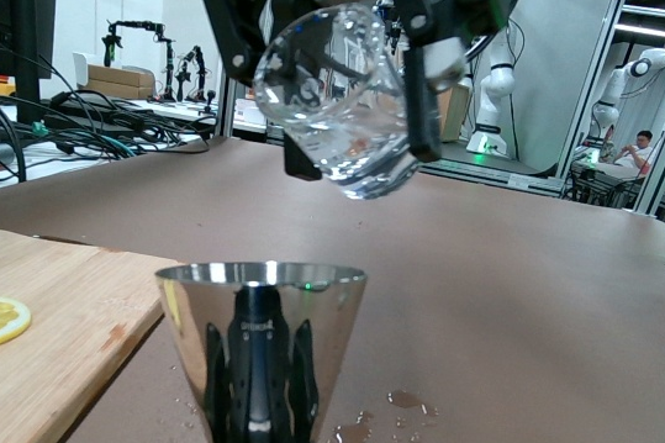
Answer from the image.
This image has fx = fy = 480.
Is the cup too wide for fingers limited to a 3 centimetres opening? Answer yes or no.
Yes

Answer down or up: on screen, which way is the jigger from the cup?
Down

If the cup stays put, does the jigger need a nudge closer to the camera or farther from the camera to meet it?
Farther

